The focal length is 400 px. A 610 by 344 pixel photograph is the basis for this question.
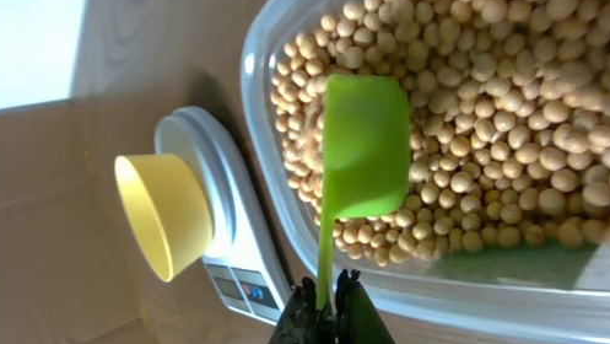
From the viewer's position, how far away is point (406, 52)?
129mm

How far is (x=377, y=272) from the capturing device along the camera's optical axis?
0.488 ft

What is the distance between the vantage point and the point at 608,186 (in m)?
0.100

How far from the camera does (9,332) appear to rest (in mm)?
901

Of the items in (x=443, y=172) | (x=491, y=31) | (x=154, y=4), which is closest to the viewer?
(x=491, y=31)

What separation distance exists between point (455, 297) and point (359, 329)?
0.060 metres

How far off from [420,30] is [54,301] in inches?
43.26

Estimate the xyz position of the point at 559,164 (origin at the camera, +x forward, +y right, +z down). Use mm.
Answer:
(109, 72, -2)

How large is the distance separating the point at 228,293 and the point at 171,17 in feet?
0.945

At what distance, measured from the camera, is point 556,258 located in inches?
4.25

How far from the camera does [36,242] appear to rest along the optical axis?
0.947m

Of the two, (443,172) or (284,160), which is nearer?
(443,172)

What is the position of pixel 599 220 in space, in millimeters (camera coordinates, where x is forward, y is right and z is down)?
(104, 80, 13)

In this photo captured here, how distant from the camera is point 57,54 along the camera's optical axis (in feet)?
2.524

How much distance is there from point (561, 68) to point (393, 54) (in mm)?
50

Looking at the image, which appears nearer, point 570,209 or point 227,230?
point 570,209

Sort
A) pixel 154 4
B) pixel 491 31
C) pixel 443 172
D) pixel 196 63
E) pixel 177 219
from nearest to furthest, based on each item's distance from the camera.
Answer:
1. pixel 491 31
2. pixel 443 172
3. pixel 177 219
4. pixel 196 63
5. pixel 154 4

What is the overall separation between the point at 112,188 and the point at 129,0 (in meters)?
0.545

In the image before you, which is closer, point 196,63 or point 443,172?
point 443,172

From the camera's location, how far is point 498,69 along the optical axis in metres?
0.112

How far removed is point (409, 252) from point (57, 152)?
1.069 meters

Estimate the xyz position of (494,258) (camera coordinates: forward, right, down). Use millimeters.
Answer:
(122, 59, 27)

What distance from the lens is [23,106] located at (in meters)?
0.966
